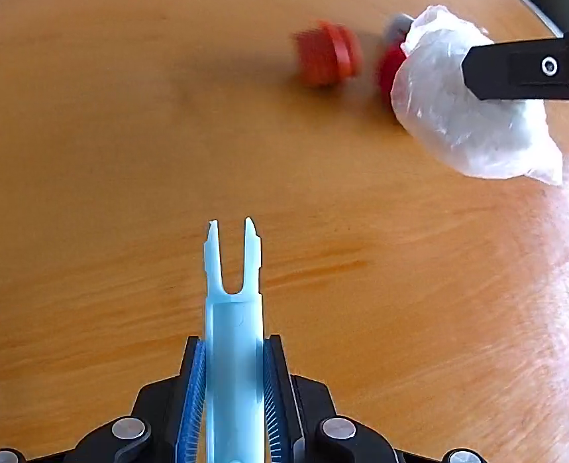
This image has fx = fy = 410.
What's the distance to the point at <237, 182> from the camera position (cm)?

Around 20.9 centimeters.

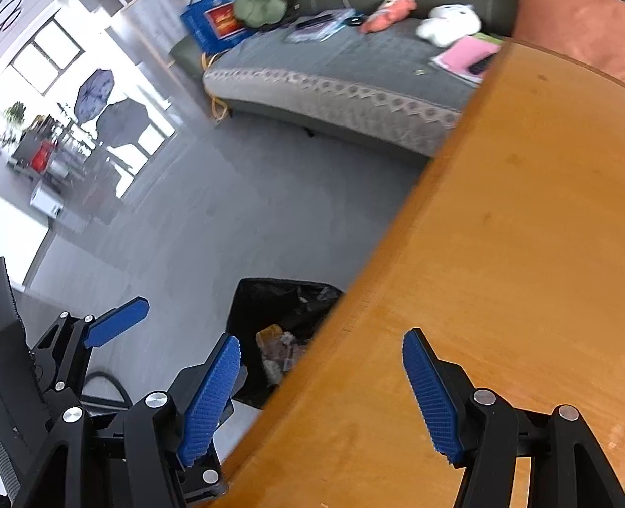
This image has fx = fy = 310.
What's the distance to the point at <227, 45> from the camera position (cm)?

Around 125.1 centimeters.

